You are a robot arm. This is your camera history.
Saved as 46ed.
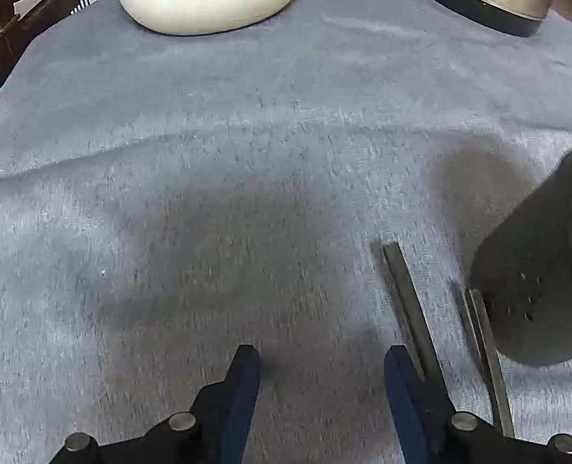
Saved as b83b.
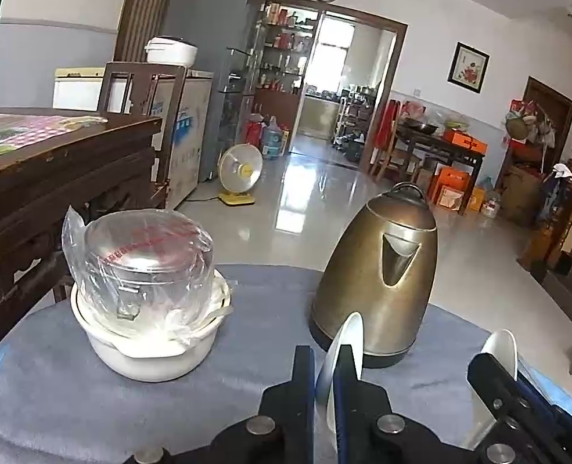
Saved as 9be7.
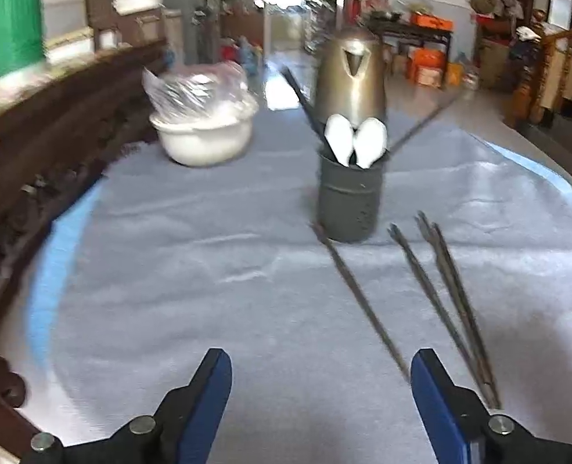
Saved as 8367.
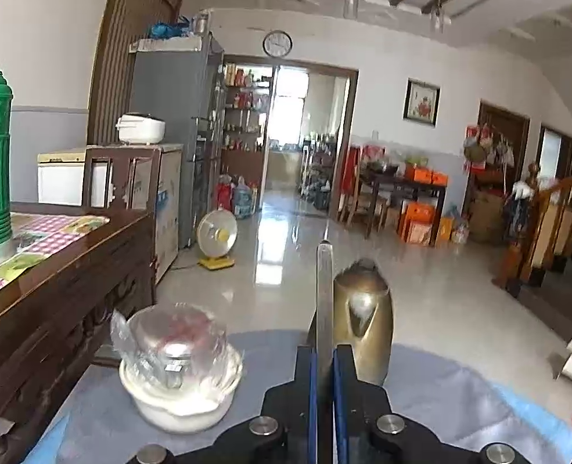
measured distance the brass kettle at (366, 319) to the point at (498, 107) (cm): 507.6
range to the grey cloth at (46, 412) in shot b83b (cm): 27.3
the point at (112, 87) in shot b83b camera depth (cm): 130.7
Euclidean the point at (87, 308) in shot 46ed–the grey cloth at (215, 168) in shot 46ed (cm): 9.0
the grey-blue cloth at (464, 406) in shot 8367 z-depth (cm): 53.6
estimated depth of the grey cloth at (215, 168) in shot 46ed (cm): 17.3
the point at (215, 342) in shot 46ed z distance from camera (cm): 13.3
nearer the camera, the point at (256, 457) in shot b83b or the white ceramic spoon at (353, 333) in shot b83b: point at (256, 457) in shot b83b
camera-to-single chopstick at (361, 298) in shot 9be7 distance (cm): 34.2
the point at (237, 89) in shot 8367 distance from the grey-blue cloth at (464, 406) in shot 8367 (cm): 448.8
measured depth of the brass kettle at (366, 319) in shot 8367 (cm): 53.2
